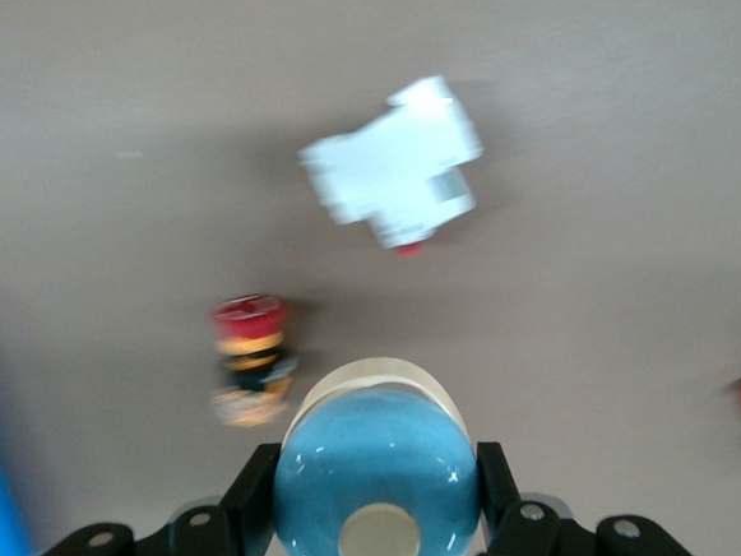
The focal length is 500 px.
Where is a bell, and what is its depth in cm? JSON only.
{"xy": [374, 487], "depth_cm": 11.7}
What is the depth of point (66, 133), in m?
0.293
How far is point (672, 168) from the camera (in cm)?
26.7
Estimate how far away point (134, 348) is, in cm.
33.5
